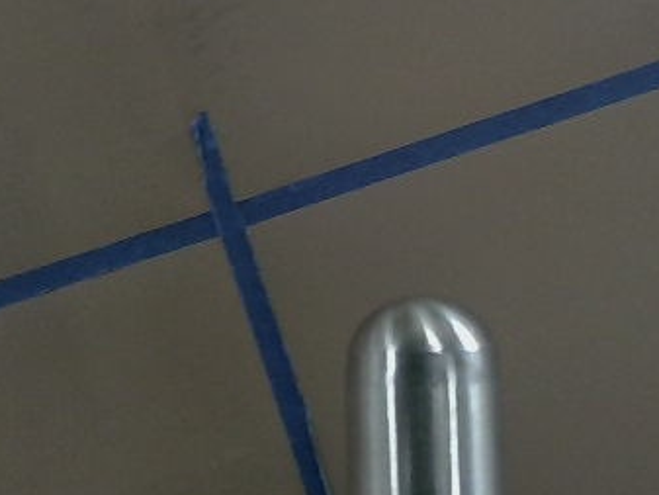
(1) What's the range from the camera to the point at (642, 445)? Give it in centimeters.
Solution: Close to 32.0 cm.
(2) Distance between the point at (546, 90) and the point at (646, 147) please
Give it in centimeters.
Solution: It comes to 4.2 cm.
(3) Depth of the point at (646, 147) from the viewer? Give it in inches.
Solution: Somewhere near 13.0 in.
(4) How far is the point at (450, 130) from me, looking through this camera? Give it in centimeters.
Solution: It's about 33.3 cm away.
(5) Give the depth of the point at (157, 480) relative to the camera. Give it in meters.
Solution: Maybe 0.328 m.
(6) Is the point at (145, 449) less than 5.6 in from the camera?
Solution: no
